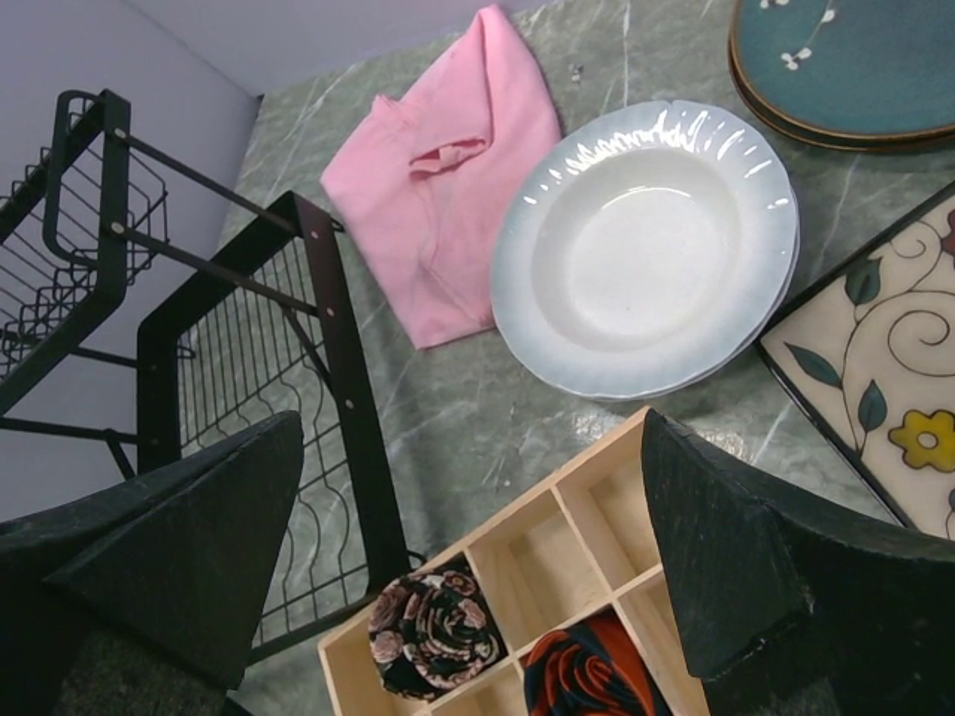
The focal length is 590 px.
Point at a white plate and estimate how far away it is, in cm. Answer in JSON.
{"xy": [645, 252], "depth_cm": 41.2}
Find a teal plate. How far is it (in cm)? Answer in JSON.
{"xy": [857, 73], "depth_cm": 37.2}
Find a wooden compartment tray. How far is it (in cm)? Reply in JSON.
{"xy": [578, 575], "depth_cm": 39.6}
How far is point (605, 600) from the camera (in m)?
0.332
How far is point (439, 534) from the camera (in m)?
0.467
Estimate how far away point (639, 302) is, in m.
0.405
